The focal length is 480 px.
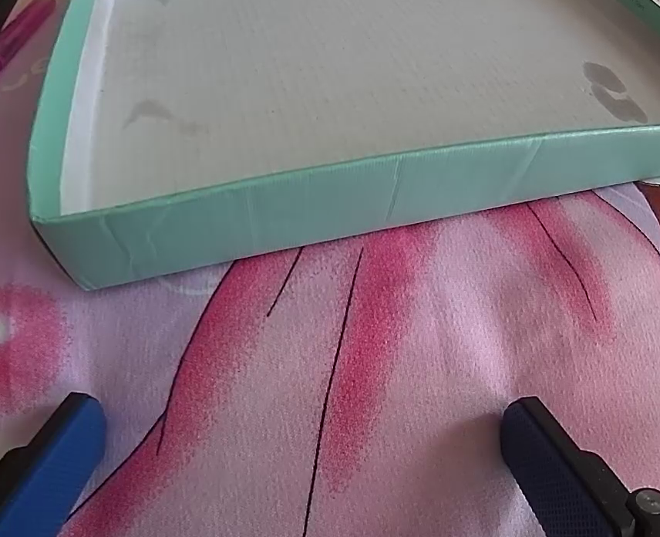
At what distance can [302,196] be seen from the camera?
10.6 centimetres

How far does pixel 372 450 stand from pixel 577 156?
0.322 feet

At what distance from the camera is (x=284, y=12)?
0.192 m

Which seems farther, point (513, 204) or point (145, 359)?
point (513, 204)

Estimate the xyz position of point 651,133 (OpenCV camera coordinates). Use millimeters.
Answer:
(103, -42, 121)

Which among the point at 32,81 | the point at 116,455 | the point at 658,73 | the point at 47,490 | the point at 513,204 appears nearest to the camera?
the point at 47,490

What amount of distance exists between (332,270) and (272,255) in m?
0.017

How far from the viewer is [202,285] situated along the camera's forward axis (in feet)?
0.398

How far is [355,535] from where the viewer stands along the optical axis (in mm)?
90

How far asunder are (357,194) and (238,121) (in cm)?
6.3

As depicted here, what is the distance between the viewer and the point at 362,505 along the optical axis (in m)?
0.094

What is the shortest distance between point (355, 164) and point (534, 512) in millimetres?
86

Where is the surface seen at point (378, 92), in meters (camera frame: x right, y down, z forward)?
(0.018, -0.063, 0.162)

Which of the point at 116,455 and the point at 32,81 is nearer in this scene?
the point at 116,455

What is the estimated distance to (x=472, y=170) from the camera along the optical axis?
11.5cm

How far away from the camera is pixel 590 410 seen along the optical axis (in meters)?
0.106

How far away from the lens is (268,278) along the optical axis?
123mm
